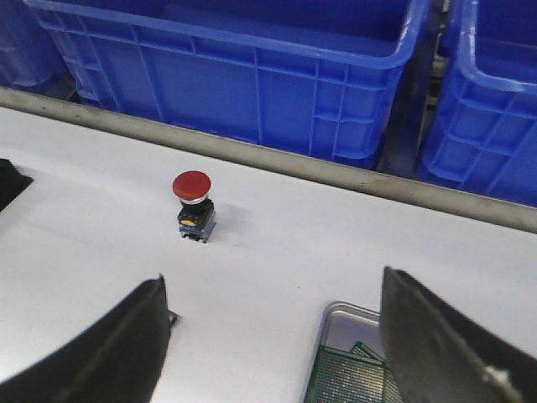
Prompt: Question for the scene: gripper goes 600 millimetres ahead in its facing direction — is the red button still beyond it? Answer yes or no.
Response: No.

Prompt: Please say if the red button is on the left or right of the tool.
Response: left

